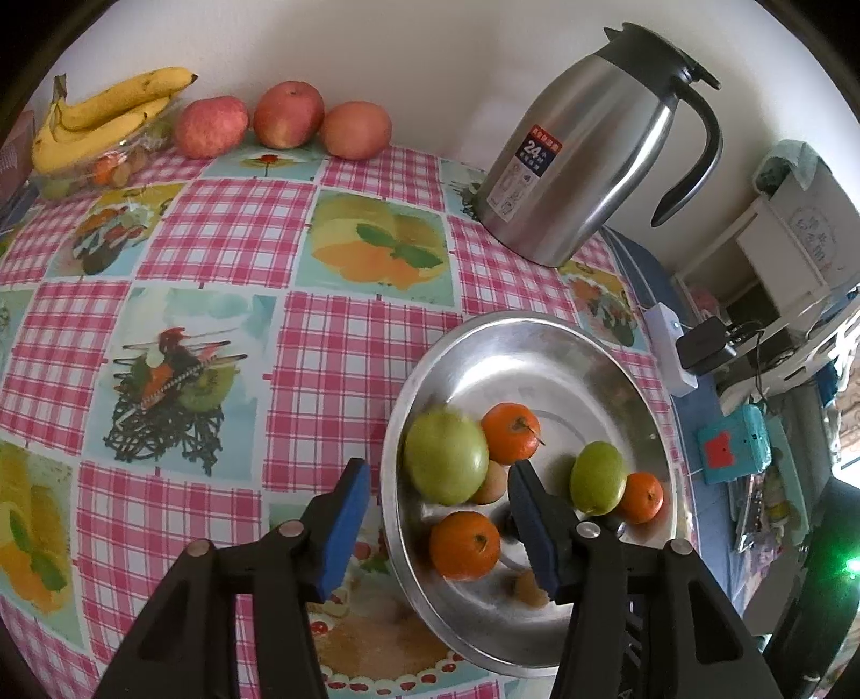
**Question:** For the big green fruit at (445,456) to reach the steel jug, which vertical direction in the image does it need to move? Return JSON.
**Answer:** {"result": "up"}

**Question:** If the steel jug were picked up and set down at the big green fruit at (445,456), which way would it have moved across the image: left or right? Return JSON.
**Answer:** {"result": "left"}

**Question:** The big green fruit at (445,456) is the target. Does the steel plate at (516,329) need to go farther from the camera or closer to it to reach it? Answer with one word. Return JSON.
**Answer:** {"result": "closer"}

